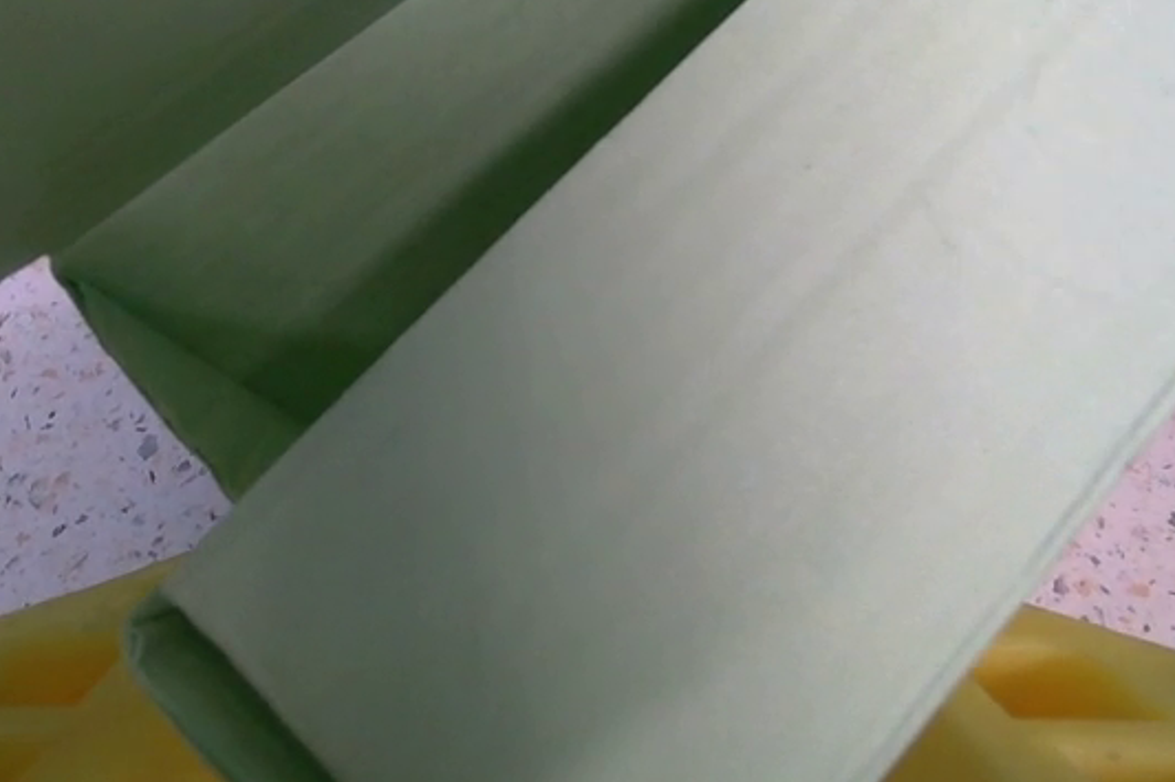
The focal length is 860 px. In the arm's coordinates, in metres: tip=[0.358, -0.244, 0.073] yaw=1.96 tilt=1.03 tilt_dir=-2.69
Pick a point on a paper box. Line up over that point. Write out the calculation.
Paper box: at (752, 324)
Spot straight below the gripper: (545, 593)
Gap right in the picture ≈ 0.018 m
Gap up in the picture ≈ 0.008 m
Picture right, in the arm's axes = (cos(yaw), sin(yaw)) = (cos(1.96), sin(1.96)) = (-0.379, 0.925)
Picture up, in the arm's axes = (-sin(yaw), cos(yaw)) = (-0.925, -0.379)
Move = gap right · picture right + gap up · picture up = 0.018 · (-0.379, 0.925) + 0.008 · (-0.925, -0.379) = (-0.014, 0.014) m
Target = tip + move = (0.358, -0.244) + (-0.014, 0.014) = (0.344, -0.230) m
Distance to move = √((-0.014)² + 0.014²) = 0.01980 m
Lined up already (within 0.02 m)? 0.01980 < 0.02, so yes
